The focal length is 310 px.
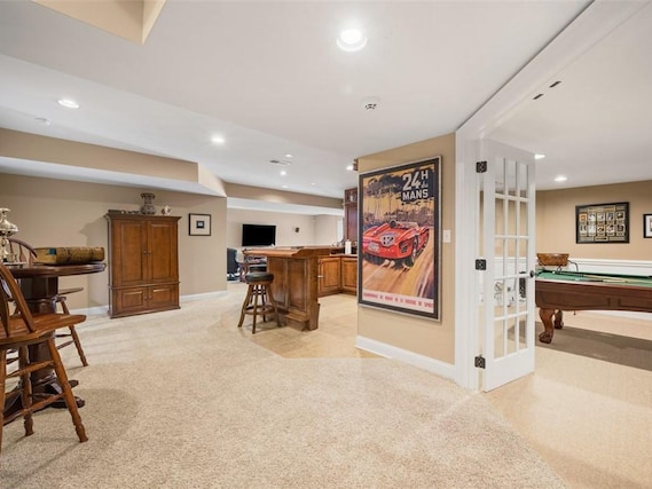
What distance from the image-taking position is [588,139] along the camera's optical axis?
295 cm

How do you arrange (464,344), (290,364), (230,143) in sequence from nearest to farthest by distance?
(464,344) < (290,364) < (230,143)

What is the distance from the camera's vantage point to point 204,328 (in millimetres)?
4089

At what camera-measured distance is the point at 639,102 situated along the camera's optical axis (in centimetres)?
213

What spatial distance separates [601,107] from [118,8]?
3.12 meters

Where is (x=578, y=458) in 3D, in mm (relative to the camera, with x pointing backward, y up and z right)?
(-1612, -1165, 1373)

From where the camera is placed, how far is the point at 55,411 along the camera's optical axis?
2140 mm

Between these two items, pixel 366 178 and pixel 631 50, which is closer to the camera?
pixel 631 50

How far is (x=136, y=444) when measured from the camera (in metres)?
1.77

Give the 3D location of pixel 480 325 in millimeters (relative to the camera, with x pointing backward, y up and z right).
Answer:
(-2873, -779, 1484)

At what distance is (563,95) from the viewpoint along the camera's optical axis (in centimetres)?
206

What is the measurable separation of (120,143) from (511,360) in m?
4.94

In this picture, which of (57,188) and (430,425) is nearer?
(430,425)

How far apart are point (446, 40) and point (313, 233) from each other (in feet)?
35.4

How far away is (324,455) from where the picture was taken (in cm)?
166

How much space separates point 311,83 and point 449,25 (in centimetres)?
80

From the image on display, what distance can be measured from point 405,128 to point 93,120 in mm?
3054

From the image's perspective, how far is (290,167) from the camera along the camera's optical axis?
511 cm

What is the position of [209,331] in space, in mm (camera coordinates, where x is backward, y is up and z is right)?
(-3929, -1103, -1474)

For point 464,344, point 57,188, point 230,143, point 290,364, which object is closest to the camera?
point 464,344

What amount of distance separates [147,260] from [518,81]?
5.18 m

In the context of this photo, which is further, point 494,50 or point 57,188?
point 57,188

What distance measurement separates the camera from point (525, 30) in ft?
4.32
